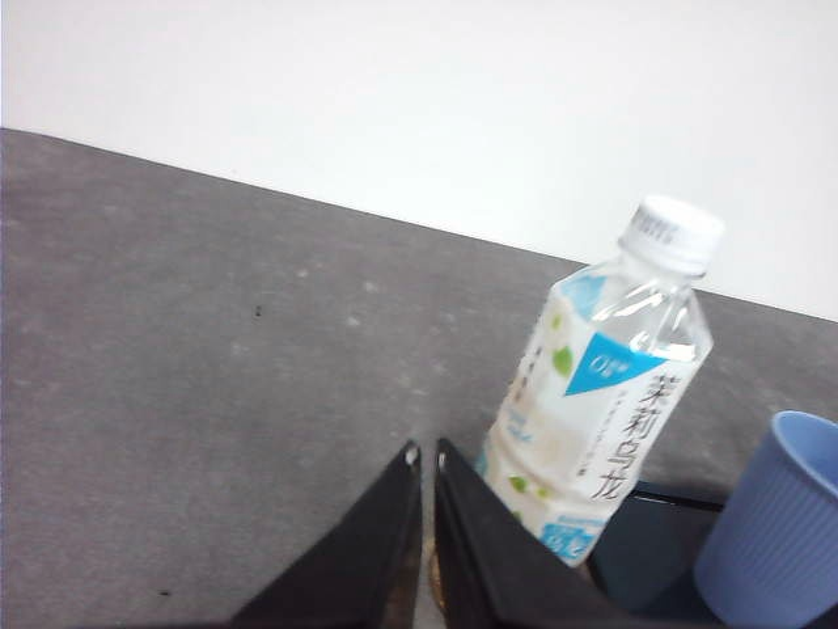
> Would sliding the pale bottle seen at (596,405) a little leftward in the image bring it nearer to the cup?
no
> If this photo is mirrored horizontally, which side of the cup will the pale bottle seen at (596,405) be on, right or left?
right
